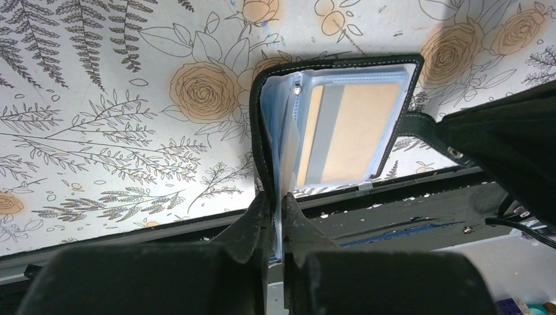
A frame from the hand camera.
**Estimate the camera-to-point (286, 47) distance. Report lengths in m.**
0.152 meters

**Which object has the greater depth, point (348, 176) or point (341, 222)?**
point (341, 222)

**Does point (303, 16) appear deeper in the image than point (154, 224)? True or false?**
false

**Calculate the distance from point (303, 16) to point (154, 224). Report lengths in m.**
0.202 meters

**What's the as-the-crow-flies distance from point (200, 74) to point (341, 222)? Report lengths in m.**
0.197 meters

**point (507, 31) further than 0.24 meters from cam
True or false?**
false

